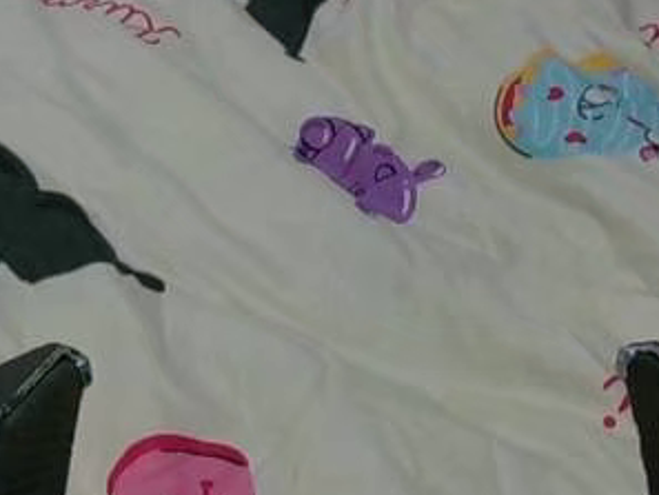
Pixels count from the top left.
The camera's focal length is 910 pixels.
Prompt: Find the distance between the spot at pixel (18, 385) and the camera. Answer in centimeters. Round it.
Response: 9 cm.

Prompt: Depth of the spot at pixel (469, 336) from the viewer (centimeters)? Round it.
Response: 51 cm.

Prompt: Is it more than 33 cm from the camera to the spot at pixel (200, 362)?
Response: Yes.

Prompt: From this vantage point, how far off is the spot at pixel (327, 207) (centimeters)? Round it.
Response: 56 cm.

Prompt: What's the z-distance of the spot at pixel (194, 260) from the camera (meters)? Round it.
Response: 0.50 m.

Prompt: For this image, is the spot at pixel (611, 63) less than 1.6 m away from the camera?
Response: Yes.

